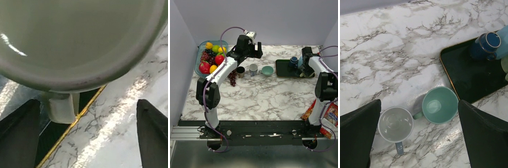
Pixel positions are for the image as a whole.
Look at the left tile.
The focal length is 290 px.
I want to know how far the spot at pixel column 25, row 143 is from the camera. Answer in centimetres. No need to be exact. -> That's 12 centimetres.
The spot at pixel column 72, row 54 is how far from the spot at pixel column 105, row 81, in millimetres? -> The distance is about 16 millimetres.
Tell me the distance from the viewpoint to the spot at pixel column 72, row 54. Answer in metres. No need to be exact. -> About 0.10 metres.
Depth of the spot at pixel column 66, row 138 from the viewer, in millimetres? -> It's 226 millimetres away.
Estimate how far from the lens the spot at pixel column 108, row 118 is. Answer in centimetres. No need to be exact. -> It's roughly 22 centimetres from the lens.
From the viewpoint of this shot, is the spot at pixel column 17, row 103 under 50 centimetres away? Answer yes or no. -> Yes.
